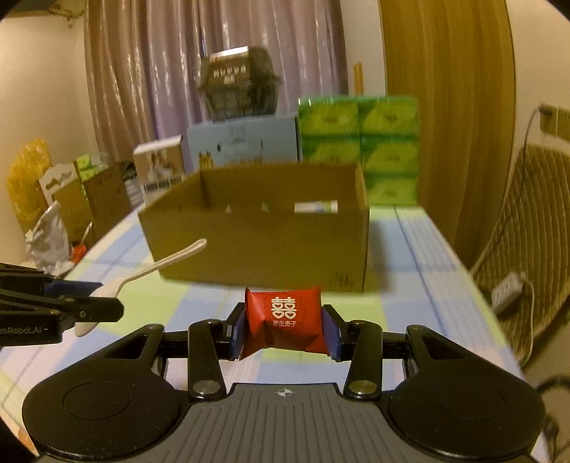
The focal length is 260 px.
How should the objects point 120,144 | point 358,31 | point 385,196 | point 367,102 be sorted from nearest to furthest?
point 367,102
point 385,196
point 358,31
point 120,144

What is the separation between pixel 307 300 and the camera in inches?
4.35

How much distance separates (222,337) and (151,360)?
0.096 ft

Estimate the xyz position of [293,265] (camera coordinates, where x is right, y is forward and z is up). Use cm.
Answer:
(1.7, 35.0, -2.5)

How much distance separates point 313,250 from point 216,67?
0.491 m

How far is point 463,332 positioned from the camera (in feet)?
0.858

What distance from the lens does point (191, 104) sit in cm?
141.3

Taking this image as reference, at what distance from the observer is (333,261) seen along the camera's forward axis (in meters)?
0.328

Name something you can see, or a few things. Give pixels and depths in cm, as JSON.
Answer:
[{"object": "red candy packet", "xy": [283, 315], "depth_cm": 10.7}]

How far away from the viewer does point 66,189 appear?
982 mm

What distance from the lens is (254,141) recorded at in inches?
22.99

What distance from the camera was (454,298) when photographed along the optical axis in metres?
0.318

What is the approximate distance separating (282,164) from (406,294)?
0.324 metres

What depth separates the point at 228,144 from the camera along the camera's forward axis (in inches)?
23.50

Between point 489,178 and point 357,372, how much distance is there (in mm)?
989

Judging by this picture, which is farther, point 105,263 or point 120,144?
point 120,144

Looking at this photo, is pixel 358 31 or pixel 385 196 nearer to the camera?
pixel 385 196

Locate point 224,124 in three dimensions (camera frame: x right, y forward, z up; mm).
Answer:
(-133, 573, 286)
